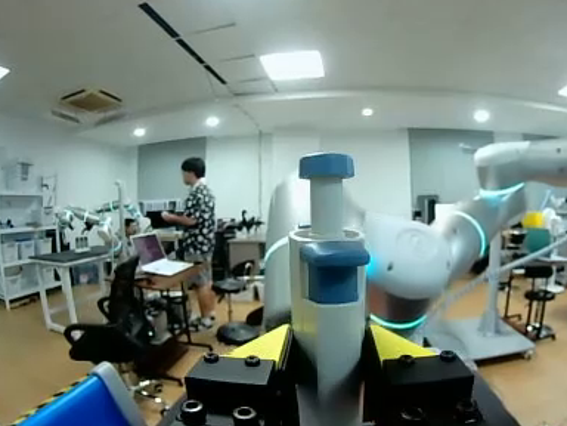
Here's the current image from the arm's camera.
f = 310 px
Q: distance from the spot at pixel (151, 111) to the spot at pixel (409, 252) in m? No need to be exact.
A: 4.5 metres
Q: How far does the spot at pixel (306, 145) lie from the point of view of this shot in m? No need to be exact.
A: 5.2 metres
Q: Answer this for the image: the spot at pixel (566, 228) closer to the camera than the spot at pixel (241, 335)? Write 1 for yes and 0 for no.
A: 0
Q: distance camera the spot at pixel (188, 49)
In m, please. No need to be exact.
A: 2.5 metres
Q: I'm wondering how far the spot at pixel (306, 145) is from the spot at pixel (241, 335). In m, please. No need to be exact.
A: 3.9 metres
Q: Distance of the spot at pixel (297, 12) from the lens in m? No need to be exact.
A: 2.1 metres
